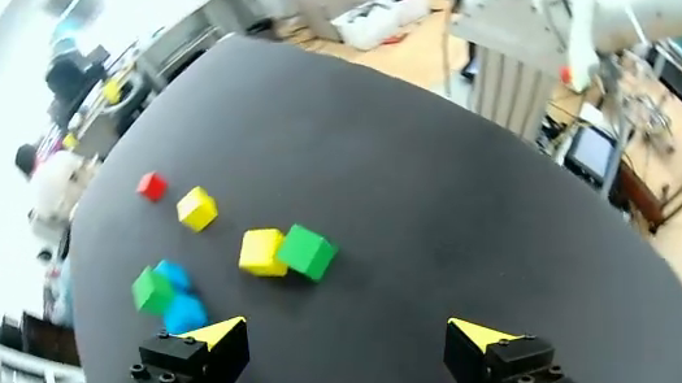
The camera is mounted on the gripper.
Query: To blur out the yellow cube at pixel (x=198, y=207) for privacy, which half of the image should I blur, left or right?
[A] left [B] right
Result: A
Query: If the yellow cube at pixel (x=198, y=207) were pushed toward the left edge of the photo, would it get horizontally farther from the green cube at pixel (x=304, y=252)?
[A] yes [B] no
Result: A
